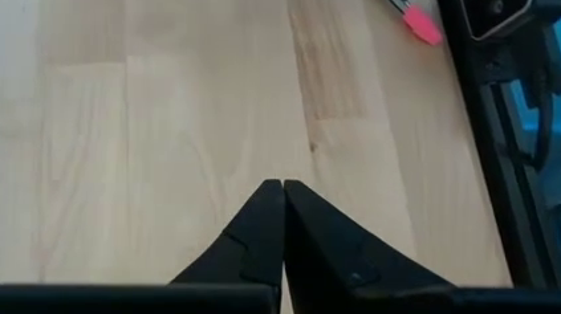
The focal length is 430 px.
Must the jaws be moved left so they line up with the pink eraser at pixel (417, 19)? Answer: no
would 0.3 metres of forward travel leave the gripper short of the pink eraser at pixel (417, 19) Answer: no
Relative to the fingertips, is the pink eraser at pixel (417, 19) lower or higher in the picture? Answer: higher
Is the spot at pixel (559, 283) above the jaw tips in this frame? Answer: no
